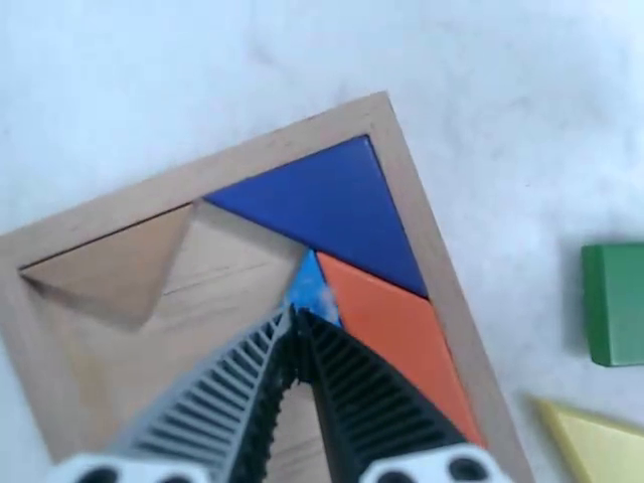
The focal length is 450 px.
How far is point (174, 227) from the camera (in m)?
0.12
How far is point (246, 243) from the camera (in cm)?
13.0
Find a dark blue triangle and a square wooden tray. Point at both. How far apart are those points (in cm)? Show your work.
Dark blue triangle: at (323, 200), depth ≈ 12.4 cm
Square wooden tray: at (415, 198), depth ≈ 12.7 cm
Gap across the image ≈ 2.6 cm
Depth gap = 12.7 - 12.4 = 0.3 cm
Total distance = √(gap across the image² + depth gap²) = √(2.6² + 0.3²) = 2.6 cm
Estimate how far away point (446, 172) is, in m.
0.14
